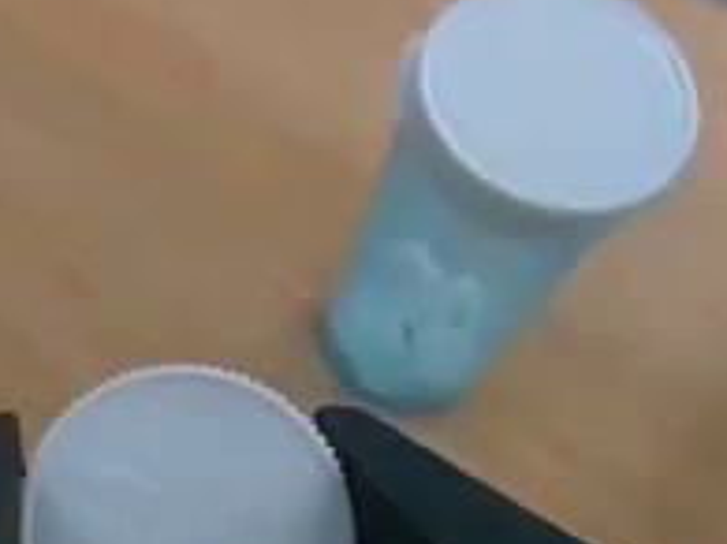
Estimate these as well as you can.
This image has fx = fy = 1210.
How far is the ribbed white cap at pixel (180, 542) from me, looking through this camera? Maybe 9.2 cm.
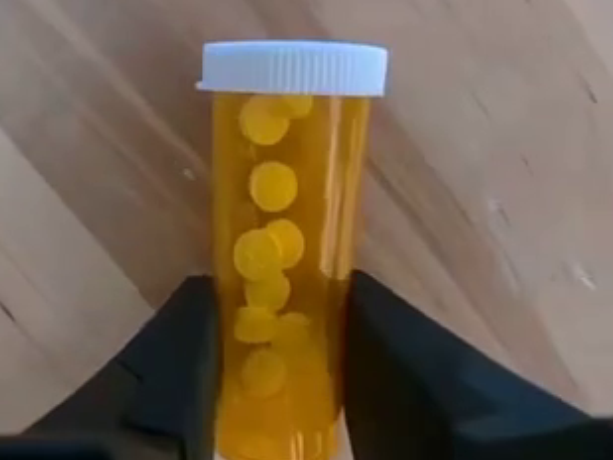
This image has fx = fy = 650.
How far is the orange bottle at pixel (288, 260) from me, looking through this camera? Maybe 9.4 cm.
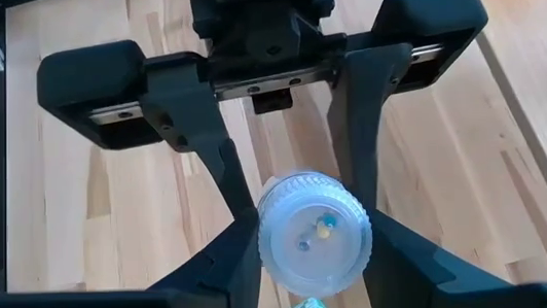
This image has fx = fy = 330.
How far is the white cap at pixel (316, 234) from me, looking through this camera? Maybe 9.4 cm.
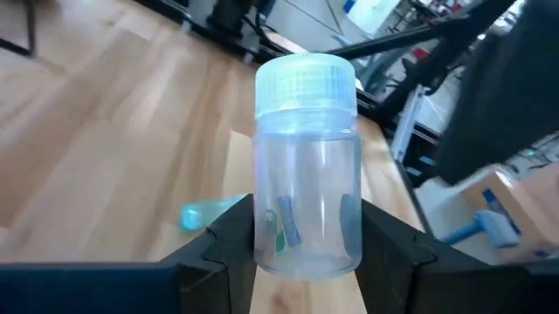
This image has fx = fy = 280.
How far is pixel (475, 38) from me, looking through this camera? Maybe 46.9 cm.
